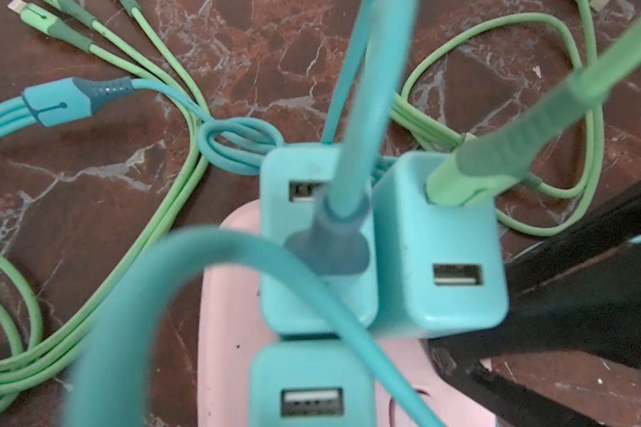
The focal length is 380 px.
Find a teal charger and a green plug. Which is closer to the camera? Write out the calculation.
Teal charger: at (443, 293), depth ≈ 8.2 cm
Green plug: at (37, 18), depth ≈ 17.0 cm
Depths: 8.2 < 17.0
Closer: teal charger
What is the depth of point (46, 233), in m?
0.16
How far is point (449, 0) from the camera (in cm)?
20.0
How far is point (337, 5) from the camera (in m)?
0.19
